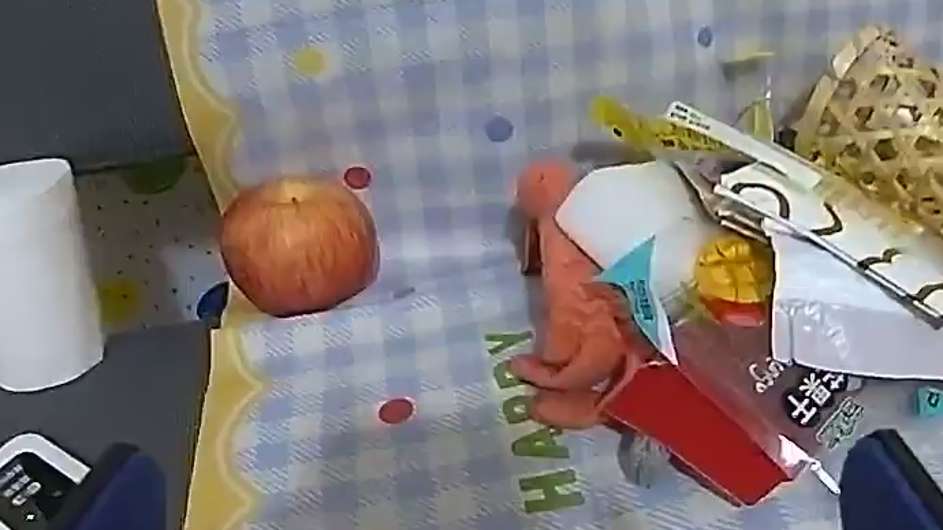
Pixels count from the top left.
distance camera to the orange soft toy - 329 mm.
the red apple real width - 80 mm.
